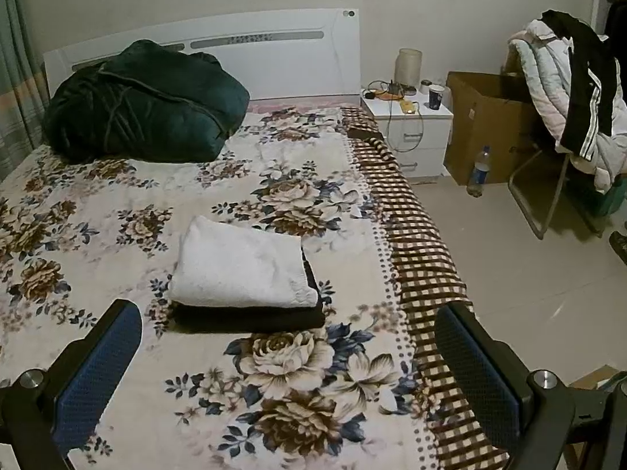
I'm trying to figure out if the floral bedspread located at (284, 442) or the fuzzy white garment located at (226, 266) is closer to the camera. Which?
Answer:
The floral bedspread
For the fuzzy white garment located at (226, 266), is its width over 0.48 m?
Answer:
No
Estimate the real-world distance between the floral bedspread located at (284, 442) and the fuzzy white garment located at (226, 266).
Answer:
36.2 cm
